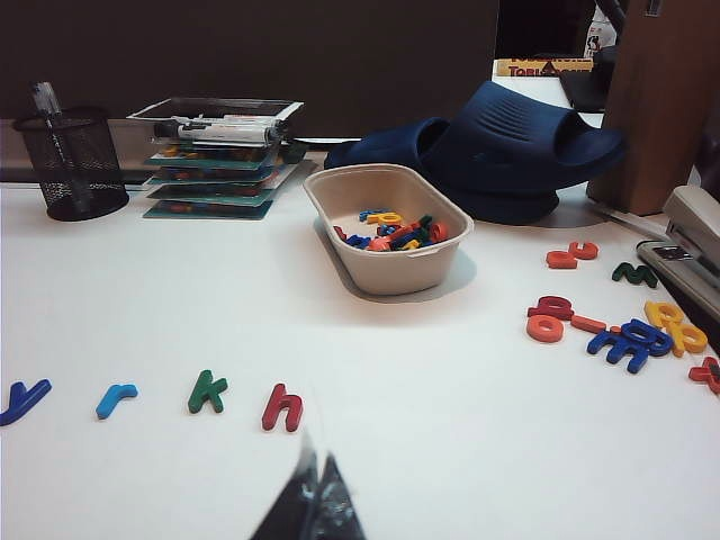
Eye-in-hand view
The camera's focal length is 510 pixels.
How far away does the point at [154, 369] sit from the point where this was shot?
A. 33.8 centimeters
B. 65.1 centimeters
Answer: A
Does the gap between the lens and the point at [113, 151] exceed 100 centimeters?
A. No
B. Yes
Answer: A
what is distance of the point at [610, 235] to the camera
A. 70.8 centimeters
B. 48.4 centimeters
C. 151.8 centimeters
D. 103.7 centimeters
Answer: B
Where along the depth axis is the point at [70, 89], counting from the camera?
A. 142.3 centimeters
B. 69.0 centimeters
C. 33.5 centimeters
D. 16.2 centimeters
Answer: B
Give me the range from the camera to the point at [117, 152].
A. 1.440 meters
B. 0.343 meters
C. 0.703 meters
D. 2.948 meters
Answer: C
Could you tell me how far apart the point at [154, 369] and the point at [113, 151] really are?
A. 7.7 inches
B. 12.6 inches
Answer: B
